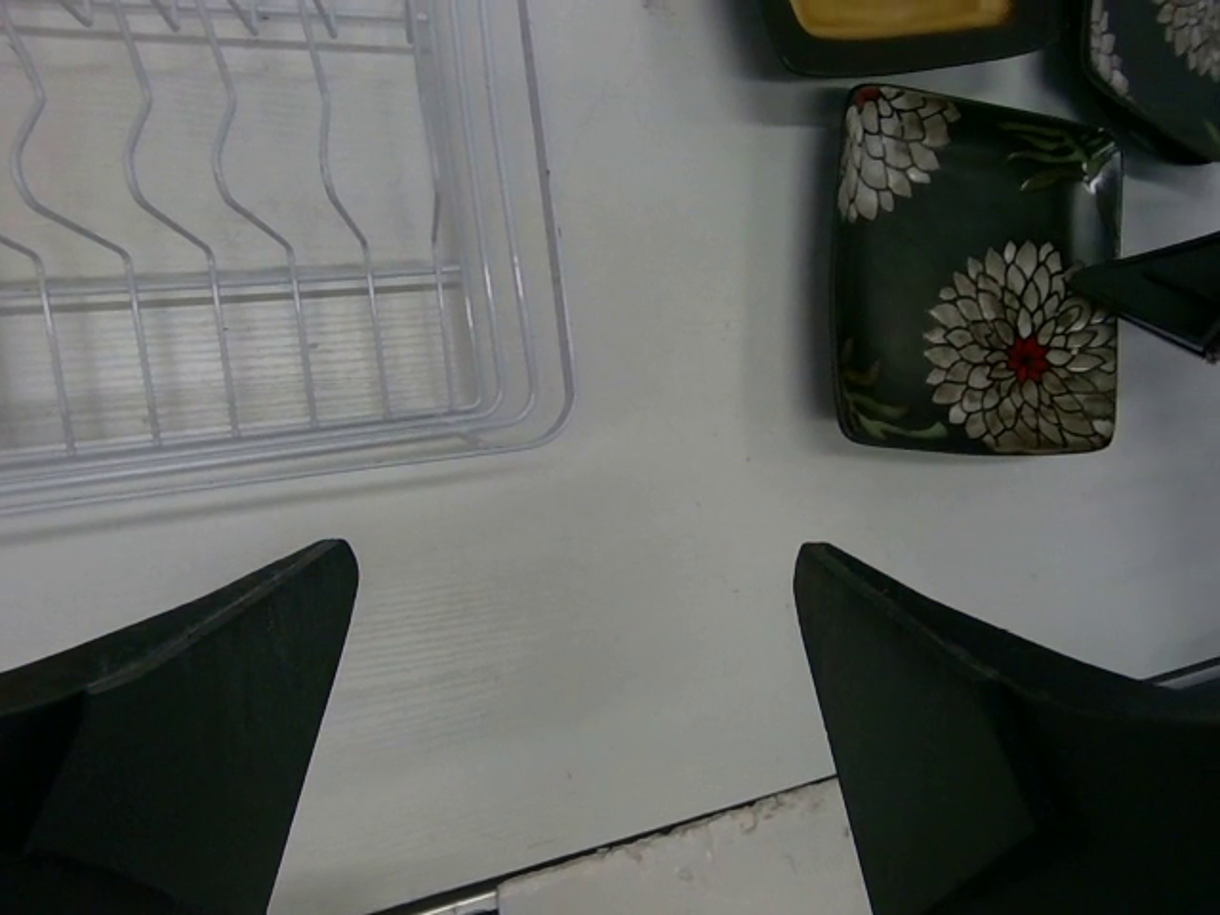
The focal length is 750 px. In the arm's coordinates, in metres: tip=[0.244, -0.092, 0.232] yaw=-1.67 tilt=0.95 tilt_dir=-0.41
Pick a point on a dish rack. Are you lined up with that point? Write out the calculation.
Dish rack: at (336, 328)
Spot straight below the gripper: (412, 507)
Gap right in the image ≈ -0.034 m
Gap up in the image ≈ 0.081 m
Image right, in the arm's axes = (cos(yaw), sin(yaw)) = (cos(-1.67), sin(-1.67)) = (-0.099, -0.995)
Image up, in the arm's axes = (-sin(yaw), cos(yaw)) = (0.995, -0.099)
Move = gap right × image right + gap up × image up = -0.034 × (-0.099, -0.995) + 0.081 × (0.995, -0.099) = (0.084, 0.026) m
New position = tip + move = (0.244, -0.092) + (0.084, 0.026) = (0.328, -0.066) m
Length of the move = √(0.084² + 0.026²) = 0.088 m
Lined up (within 0.02 m)? 0.088 ≥ 0.02, so no
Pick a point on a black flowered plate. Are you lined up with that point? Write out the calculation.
Black flowered plate: at (976, 204)
Spot straight below the gripper: (412, 507)
Gap right in the image ≈ 0.312 m
Gap up in the image ≈ 0.172 m
Image right, in the arm's axes = (cos(yaw), sin(yaw)) = (cos(-1.67), sin(-1.67)) = (-0.099, -0.995)
Image up, in the arm's axes = (-sin(yaw), cos(yaw)) = (0.995, -0.099)
Move = gap right × image right + gap up × image up = 0.312 × (-0.099, -0.995) + 0.172 × (0.995, -0.099) = (0.140, -0.327) m
New position = tip + move = (0.244, -0.092) + (0.140, -0.327) = (0.384, -0.419) m
Length of the move = √(0.140² + (-0.327)²) = 0.356 m
Lined up (within 0.02 m)? 0.356 ≥ 0.02, so no
